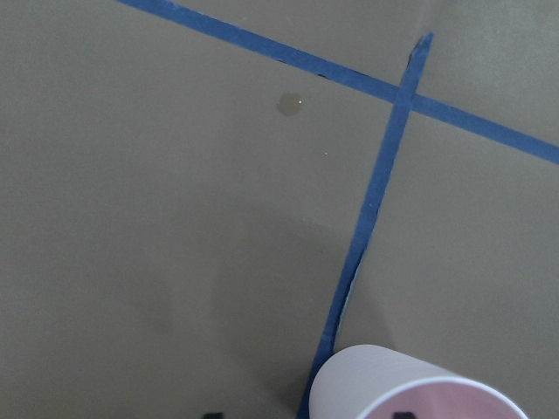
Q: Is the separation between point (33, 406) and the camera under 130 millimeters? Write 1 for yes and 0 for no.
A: 0
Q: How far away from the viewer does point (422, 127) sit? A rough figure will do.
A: It's 224 millimeters away.
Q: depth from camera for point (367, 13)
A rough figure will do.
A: Maybe 225 millimeters.
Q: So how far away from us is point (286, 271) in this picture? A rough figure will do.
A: Approximately 211 millimeters.
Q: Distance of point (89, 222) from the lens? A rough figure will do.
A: Looks like 203 millimeters.
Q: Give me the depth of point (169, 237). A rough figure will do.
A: That's 206 millimeters.
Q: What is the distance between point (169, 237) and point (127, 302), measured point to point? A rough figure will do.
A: approx 38 millimeters
